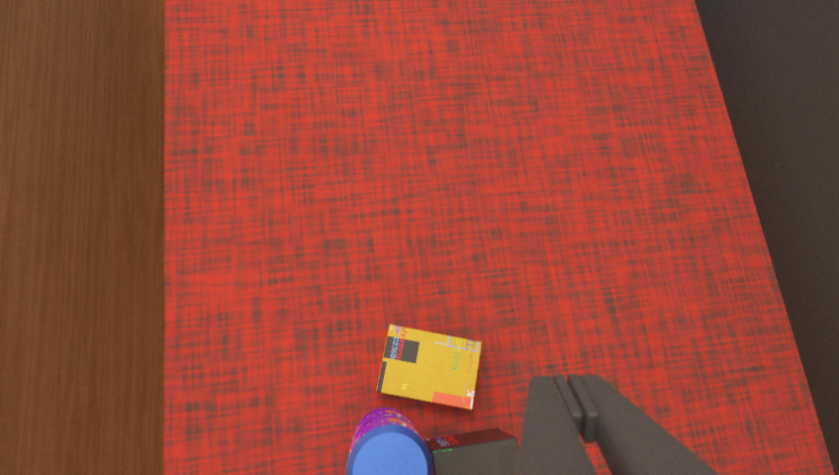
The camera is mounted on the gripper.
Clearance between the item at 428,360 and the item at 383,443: 1.2 centimeters
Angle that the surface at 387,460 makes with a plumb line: 90°
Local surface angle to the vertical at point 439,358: 90°
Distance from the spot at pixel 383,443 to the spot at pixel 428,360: 11.9 centimeters
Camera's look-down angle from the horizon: 75°
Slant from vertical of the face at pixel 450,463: 90°
